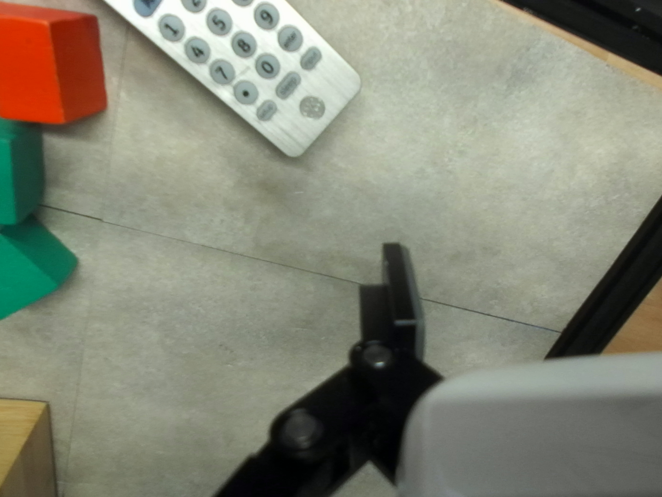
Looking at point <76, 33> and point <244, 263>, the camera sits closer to point <76, 33>.
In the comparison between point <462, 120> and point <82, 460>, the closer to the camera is point <462, 120>.
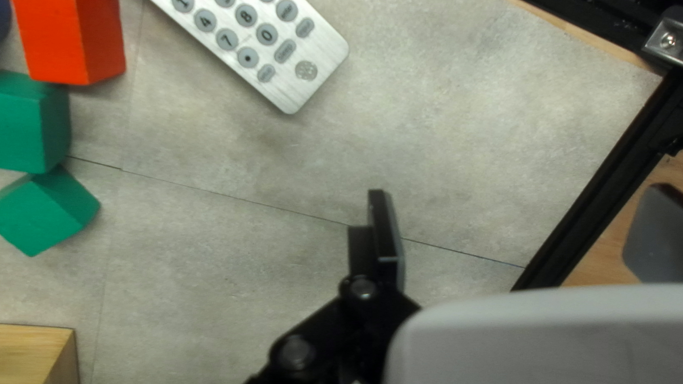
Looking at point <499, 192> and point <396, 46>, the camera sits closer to point <396, 46>.
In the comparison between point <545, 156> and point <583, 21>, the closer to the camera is point <583, 21>.
